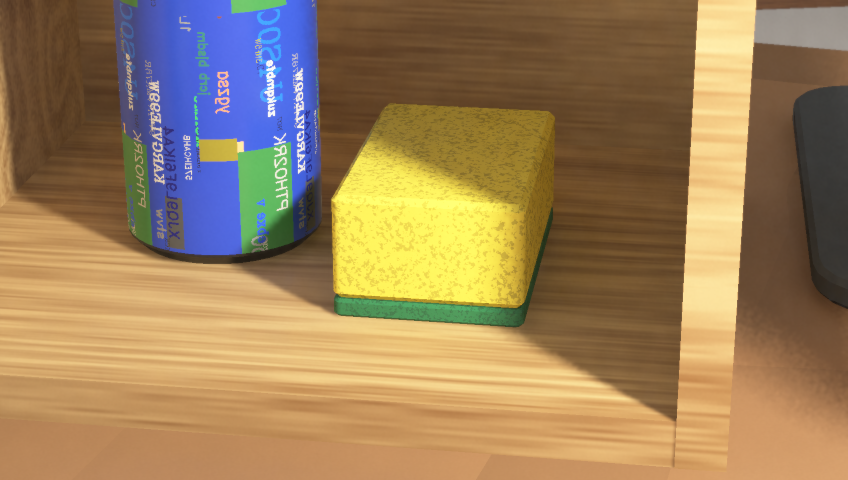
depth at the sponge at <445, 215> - 583mm
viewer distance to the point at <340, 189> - 592mm
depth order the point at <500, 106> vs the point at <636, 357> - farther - The point at <500, 106>
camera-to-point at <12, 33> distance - 691mm
